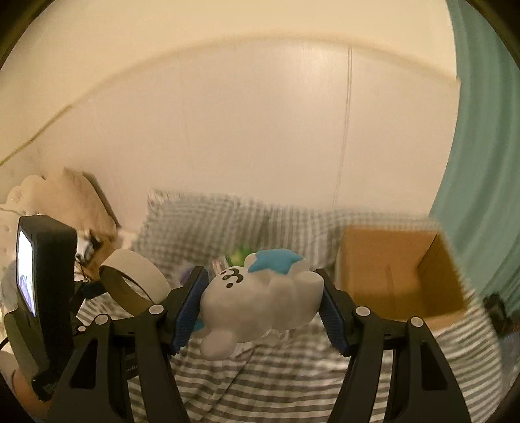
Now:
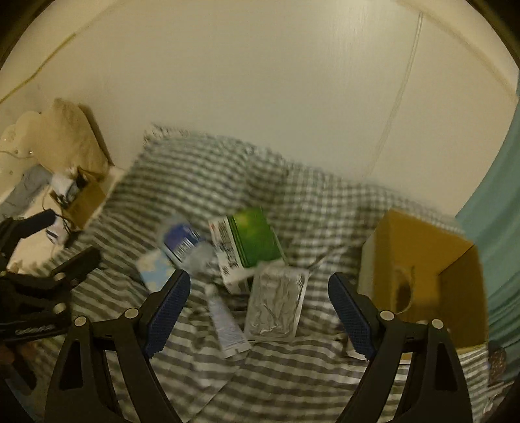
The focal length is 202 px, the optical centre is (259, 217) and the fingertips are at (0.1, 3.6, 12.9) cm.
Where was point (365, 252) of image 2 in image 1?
[336, 266]
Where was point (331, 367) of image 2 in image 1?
[321, 355]
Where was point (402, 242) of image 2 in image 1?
[367, 250]
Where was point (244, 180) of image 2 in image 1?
[235, 228]
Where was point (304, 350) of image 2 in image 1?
[296, 346]
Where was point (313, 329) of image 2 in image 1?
[304, 332]
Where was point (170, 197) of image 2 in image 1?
[179, 250]
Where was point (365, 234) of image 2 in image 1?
[338, 251]
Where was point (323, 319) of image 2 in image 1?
[312, 325]
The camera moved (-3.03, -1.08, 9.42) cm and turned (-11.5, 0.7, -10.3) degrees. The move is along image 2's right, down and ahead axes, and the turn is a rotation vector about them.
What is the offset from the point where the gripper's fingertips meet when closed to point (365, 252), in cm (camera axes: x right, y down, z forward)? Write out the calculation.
In image 1: (336, 266)
Lens distortion: too large to triangulate
Estimated depth ~ 26.6 cm
Right of the camera ~ 15.7 cm
Down from the camera ~ 5.2 cm
Offset = (right, down, depth) - fingertips = (15.7, 5.2, 26.6) - (0.1, 3.6, 12.9) = (15.6, 1.6, 13.7) cm
Between the fingers? no
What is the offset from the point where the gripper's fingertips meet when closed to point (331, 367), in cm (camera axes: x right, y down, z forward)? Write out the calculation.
In image 1: (321, 355)
Lens distortion: too large to triangulate
Estimated depth ~ 17.2 cm
Right of the camera ~ 8.3 cm
Down from the camera ~ 17.1 cm
Offset = (right, down, depth) - fingertips = (8.3, 17.1, 17.2) - (0.1, 3.6, 12.9) = (8.2, 13.5, 4.3) cm
Between the fingers? no
